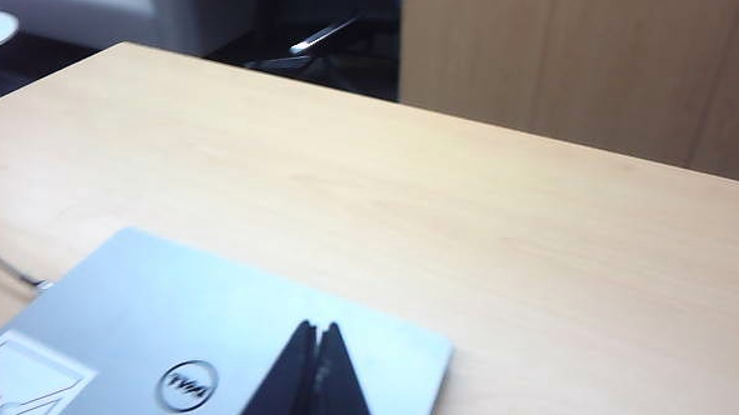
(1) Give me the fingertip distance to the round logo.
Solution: Roughly 14.1 in.
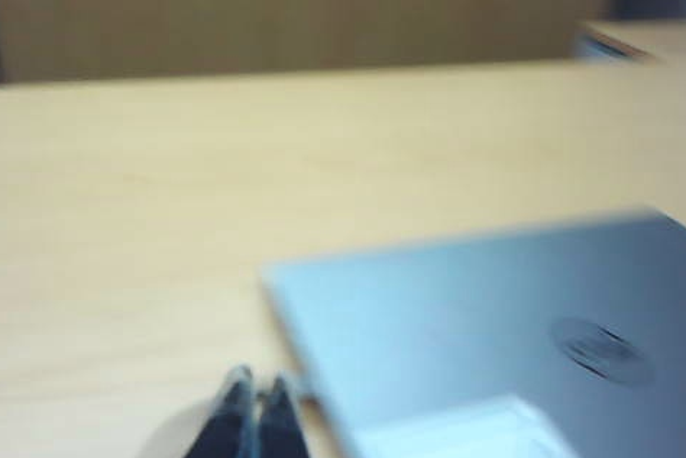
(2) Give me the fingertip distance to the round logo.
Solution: Roughly 12.8 in.
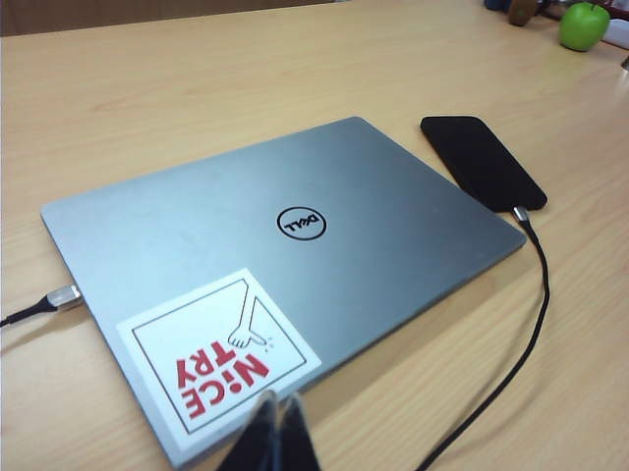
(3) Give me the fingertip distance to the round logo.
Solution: Roughly 10.6 in.
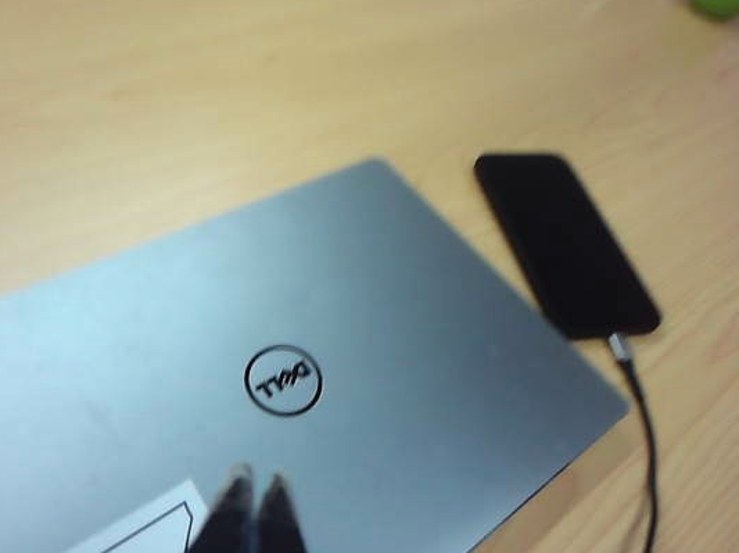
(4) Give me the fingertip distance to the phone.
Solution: Roughly 14.8 in.
